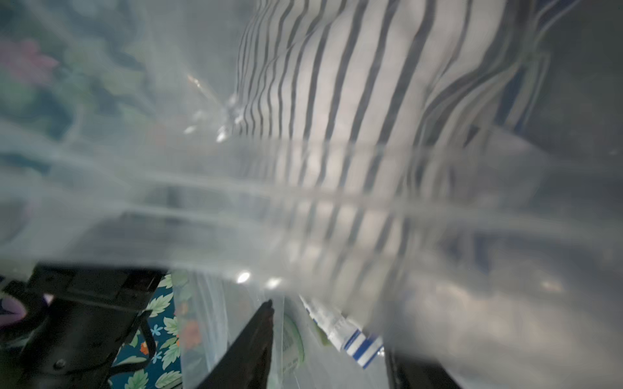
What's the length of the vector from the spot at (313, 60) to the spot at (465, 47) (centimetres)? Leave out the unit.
7.7
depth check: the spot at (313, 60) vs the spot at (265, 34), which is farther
spot at (265, 34)
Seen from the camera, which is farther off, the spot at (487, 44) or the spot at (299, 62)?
spot at (299, 62)
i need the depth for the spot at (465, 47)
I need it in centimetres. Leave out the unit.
8.8
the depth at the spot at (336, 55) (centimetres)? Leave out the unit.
11.9
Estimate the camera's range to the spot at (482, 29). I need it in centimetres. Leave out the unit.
8.4
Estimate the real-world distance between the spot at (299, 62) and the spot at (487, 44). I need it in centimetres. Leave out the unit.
9.7
